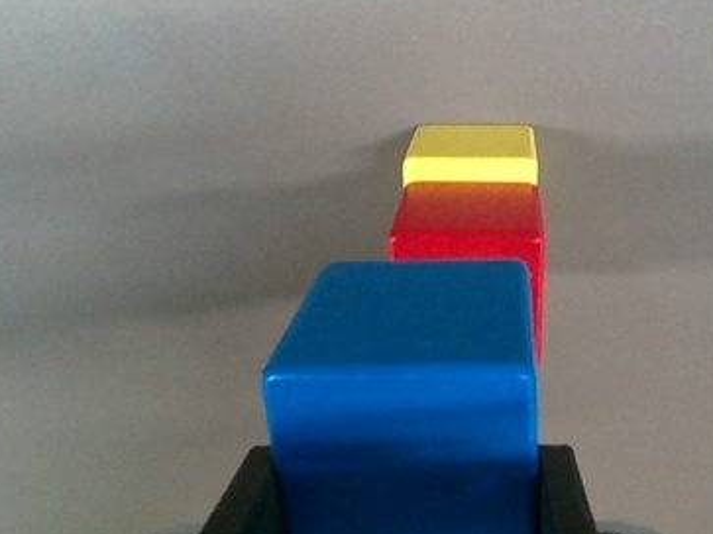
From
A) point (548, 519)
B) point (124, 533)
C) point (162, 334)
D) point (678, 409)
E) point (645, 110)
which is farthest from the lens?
point (124, 533)

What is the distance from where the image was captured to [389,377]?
13.8 cm

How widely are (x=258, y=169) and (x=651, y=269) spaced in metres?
0.181

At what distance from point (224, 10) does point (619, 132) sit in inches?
6.76

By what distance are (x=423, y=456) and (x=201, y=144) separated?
235mm

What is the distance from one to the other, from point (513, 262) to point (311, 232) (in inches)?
7.41

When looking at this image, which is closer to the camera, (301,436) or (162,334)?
(301,436)

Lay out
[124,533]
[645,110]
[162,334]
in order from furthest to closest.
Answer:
1. [124,533]
2. [162,334]
3. [645,110]

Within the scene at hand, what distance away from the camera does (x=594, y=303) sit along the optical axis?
0.341 meters

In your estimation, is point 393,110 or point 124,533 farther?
point 124,533

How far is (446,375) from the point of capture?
0.136 meters

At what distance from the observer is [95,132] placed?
1.149 feet

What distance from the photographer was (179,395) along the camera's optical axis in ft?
1.329

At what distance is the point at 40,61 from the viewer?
34.0cm

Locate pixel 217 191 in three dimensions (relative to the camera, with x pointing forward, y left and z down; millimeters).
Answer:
(352, 62, -35)

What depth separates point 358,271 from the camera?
6.96 inches

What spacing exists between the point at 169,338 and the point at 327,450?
26.1 cm

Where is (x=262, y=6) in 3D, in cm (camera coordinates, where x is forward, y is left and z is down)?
(31.1, 3.8, -10.7)

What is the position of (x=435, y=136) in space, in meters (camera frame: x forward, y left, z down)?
(0.305, -0.032, -0.053)

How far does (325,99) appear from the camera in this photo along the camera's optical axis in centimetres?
32.3

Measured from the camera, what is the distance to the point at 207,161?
0.346m

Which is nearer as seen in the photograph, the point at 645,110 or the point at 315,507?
the point at 315,507

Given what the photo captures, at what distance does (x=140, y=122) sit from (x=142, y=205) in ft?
0.128
